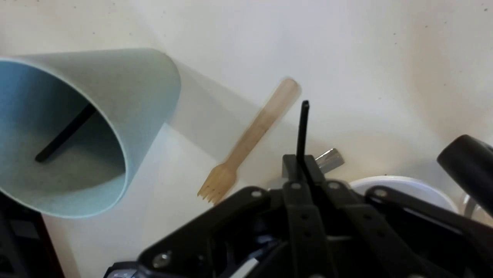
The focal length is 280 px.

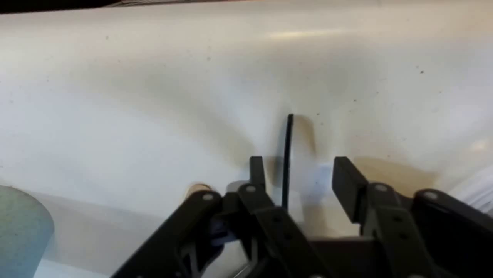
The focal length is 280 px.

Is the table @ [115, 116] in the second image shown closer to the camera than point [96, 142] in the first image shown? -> Yes
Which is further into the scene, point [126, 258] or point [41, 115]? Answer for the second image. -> Point [126, 258]
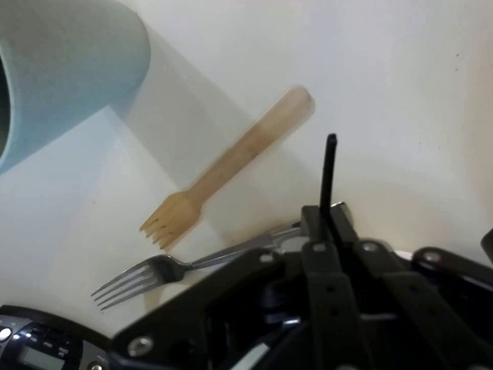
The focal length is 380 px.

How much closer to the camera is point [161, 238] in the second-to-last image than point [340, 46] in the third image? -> 113 mm
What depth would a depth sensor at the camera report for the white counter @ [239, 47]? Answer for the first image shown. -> 228 mm
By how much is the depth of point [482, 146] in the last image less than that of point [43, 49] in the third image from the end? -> 43 mm
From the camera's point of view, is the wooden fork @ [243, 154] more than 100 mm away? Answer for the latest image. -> Yes
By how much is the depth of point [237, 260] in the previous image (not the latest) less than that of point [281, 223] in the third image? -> 42 mm
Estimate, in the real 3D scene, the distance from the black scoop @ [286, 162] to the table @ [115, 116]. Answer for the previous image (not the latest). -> 99 mm
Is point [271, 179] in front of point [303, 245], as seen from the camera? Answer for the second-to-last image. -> No
